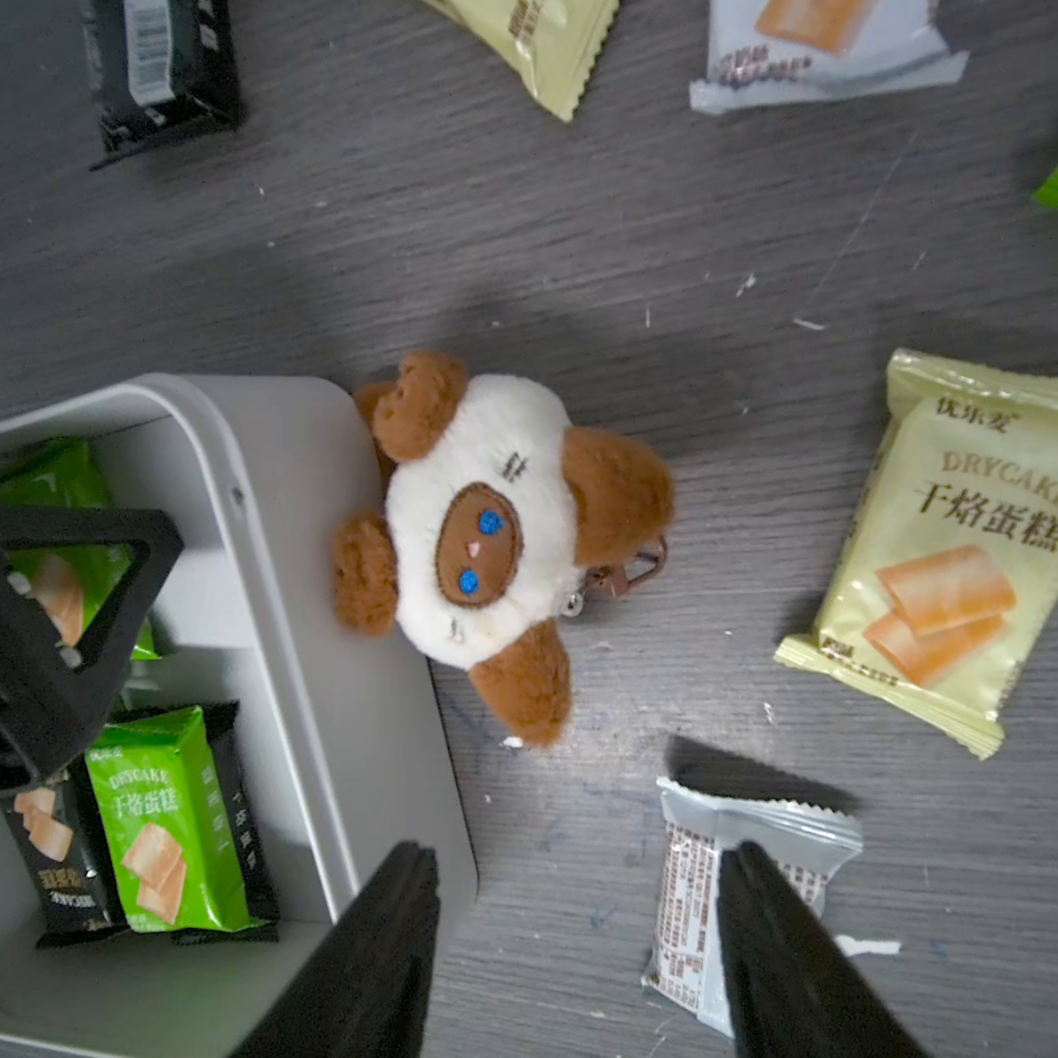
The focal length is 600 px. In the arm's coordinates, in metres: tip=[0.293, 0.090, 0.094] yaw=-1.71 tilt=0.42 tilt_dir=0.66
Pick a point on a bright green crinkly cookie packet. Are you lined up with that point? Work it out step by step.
Bright green crinkly cookie packet: pixel (52, 476)
Going straight down, the gripper lands at: (688, 661)
Error right in the image ≈ -0.209 m
Error up in the image ≈ 0.046 m
Image right, in the arm's axes = (cos(yaw), sin(yaw)) = (cos(-1.71), sin(-1.71)) = (-0.139, -0.990)
Image up, in the arm's axes = (-sin(yaw), cos(yaw)) = (0.990, -0.139)
Move = error right · image right + error up · image up = -0.209 · (-0.139, -0.990) + 0.046 · (0.990, -0.139) = (0.075, 0.201) m
New position = tip + move = (0.293, 0.090) + (0.075, 0.201) = (0.368, 0.291) m
Distance to move = √(0.075² + 0.201²) = 0.215 m
Lined up (within 0.02 m)? 0.215 ≥ 0.02, so no
